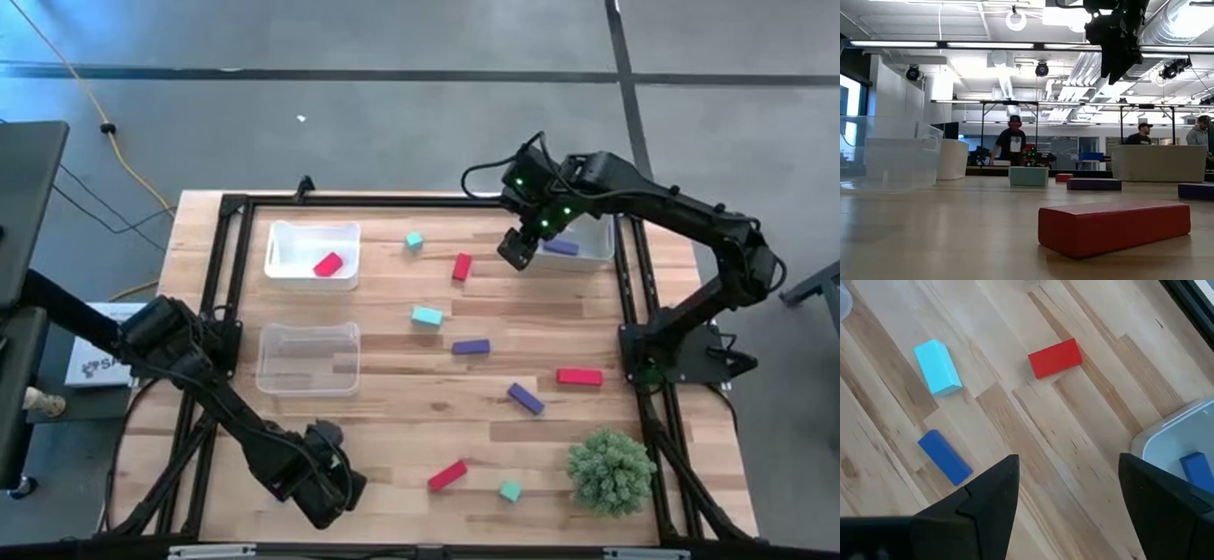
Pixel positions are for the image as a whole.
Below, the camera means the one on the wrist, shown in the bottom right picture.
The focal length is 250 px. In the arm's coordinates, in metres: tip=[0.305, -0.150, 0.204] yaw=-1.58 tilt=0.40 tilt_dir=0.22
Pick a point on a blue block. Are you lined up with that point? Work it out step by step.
Blue block: pixel (1199, 473)
Spot straight below the gripper: (1072, 441)
Gap right in the picture ~ 0.150 m
Gap up in the picture ~ -0.037 m
Picture right, in the arm's axes = (cos(yaw), sin(yaw)) = (cos(-1.58), sin(-1.58)) = (-0.009, -1.000)
Picture up, in the arm's axes = (-sin(yaw), cos(yaw)) = (1.000, -0.009)
Move = gap right * picture right + gap up * picture up = 0.150 * (-0.009, -1.000) + (-0.037) * (1.000, -0.009) = (-0.038, -0.150) m
Goal = tip + move = (0.305, -0.150) + (-0.038, -0.150) = (0.267, -0.300) m
Distance to move = sqrt((-0.038)**2 + (-0.150)**2) = 0.155 m
Lined up (within 0.02 m)? 0.155 >= 0.02, so no
